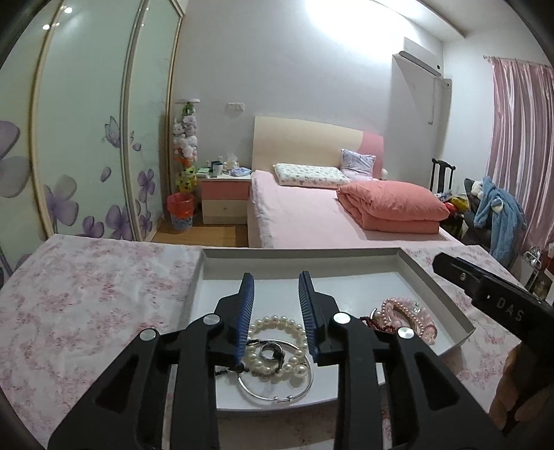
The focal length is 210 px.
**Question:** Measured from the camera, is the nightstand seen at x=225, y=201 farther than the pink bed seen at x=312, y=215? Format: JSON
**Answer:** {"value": true}

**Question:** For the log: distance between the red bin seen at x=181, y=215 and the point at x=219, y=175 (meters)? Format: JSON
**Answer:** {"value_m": 0.50}

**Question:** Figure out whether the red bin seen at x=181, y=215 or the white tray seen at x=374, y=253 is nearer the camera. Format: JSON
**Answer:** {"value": "white tray"}

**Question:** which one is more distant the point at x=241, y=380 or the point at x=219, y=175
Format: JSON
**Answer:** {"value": "point at x=219, y=175"}

